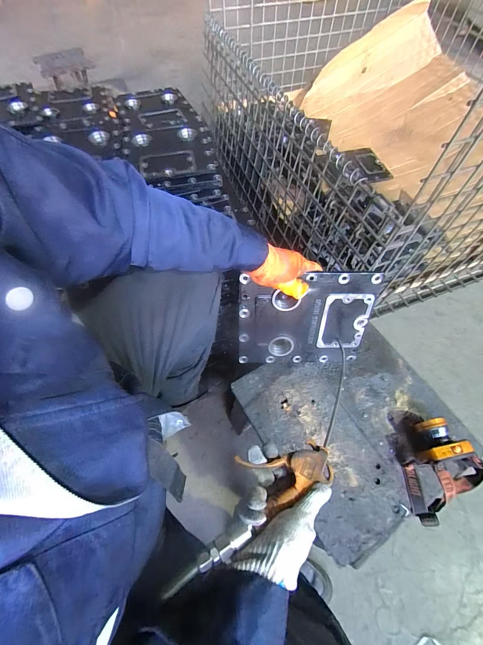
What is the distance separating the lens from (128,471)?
0.195 metres

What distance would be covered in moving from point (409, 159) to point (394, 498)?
1.241 metres

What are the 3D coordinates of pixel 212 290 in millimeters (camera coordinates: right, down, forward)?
(-47, -51, 463)

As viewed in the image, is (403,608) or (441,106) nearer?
(403,608)

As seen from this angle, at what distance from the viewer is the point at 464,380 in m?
0.925

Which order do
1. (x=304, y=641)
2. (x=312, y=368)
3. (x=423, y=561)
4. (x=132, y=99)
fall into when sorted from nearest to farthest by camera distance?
(x=304, y=641)
(x=312, y=368)
(x=423, y=561)
(x=132, y=99)

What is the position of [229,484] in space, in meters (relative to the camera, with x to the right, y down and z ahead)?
(-0.032, 0.432, 0.770)

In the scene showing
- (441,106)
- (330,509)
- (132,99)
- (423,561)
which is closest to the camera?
(330,509)

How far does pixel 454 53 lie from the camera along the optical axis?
1.194 meters

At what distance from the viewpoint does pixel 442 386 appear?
92.1 cm

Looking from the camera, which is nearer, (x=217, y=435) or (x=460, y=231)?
(x=460, y=231)

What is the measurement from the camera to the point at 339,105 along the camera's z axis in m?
1.350

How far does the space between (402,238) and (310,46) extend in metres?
1.219

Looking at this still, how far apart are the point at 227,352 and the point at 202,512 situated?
41.0 cm

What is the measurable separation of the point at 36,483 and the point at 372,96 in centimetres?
175.1

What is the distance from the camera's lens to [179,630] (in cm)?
25.9

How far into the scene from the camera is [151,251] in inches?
13.51

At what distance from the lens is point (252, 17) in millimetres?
1142

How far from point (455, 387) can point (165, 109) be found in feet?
4.153

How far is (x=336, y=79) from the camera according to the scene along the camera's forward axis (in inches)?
55.42

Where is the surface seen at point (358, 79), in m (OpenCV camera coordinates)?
(0.534, -1.113, 1.318)

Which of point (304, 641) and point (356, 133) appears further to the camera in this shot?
point (356, 133)

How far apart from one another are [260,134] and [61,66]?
1621mm
